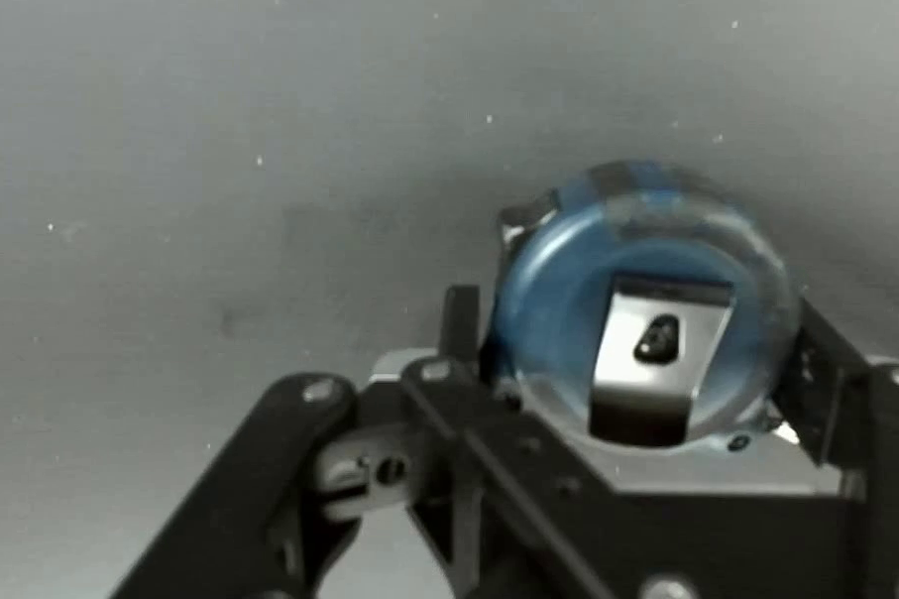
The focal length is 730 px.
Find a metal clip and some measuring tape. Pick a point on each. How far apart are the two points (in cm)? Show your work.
Metal clip: at (646, 387), depth ≈ 14.6 cm
Measuring tape: at (646, 307), depth ≈ 13.9 cm
Gap across the image ≈ 1.7 cm
Depth gap = 14.6 - 13.9 = 0.7 cm
Distance = √(gap across the image² + depth gap²) = √(1.7² + 0.7²) = 1.8 cm
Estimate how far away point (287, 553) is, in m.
0.089
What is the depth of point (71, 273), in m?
0.217
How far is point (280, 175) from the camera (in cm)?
20.3
